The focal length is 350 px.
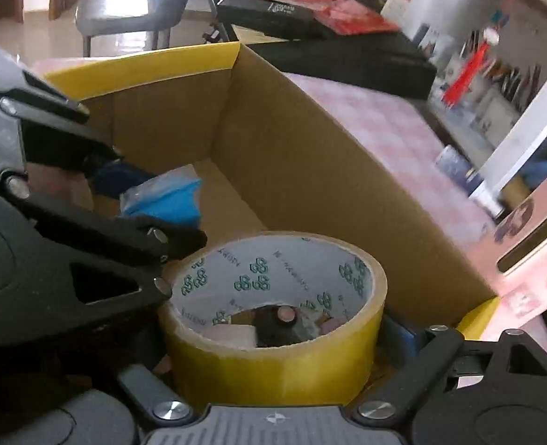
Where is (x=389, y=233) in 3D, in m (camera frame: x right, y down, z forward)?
(0.065, 0.006, 0.187)

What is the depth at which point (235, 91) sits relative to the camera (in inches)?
9.80

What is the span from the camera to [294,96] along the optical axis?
210 millimetres

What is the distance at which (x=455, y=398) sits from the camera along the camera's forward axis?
5.4 centimetres

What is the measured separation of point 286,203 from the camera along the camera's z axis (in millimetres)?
250

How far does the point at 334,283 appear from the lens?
5.73 inches

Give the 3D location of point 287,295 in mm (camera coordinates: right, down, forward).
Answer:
(6, 34, 160)

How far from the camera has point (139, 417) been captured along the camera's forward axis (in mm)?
55

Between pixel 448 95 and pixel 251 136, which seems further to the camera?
pixel 448 95

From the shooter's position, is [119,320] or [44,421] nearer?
[44,421]

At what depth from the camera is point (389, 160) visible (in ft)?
1.332

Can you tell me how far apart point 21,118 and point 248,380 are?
11.2cm

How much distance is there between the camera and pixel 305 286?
0.509 feet

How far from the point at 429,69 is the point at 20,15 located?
2704mm

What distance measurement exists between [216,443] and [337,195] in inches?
6.93

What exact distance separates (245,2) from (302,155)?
43.4 cm

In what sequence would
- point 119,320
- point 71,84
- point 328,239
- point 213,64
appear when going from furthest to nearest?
point 213,64 > point 71,84 > point 328,239 > point 119,320

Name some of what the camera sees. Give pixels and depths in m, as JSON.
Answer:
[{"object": "yellow tape roll", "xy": [277, 350], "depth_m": 0.086}, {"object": "chair", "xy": [137, 4], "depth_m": 1.233}]
